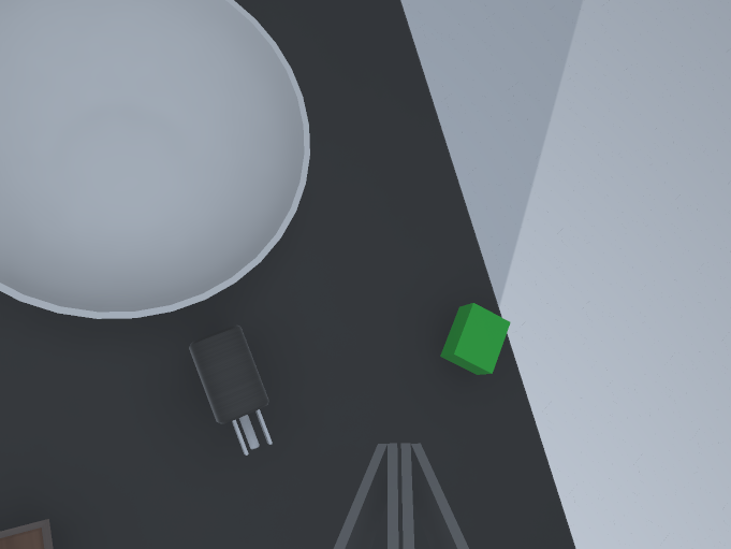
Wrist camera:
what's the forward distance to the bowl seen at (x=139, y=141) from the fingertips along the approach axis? 26.7 cm
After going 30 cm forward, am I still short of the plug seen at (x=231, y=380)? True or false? false
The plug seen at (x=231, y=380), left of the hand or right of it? left
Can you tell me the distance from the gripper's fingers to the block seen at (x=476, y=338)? 28.4 cm
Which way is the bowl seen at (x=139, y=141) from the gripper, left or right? left
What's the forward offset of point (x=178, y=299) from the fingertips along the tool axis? 18.0 cm
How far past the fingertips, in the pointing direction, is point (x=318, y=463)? 17.4 cm
